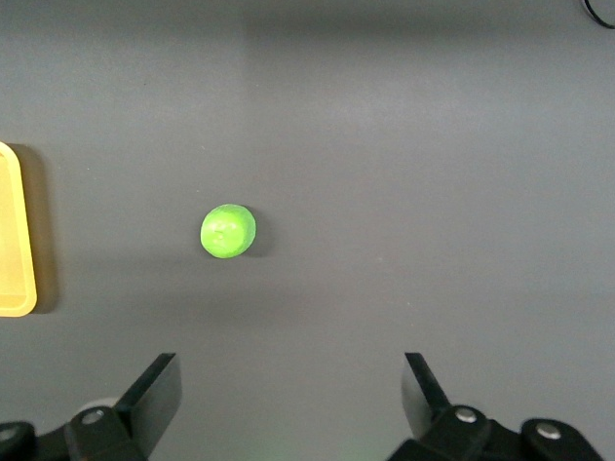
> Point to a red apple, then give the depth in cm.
not found
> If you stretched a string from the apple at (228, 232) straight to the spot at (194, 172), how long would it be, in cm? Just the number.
11.6
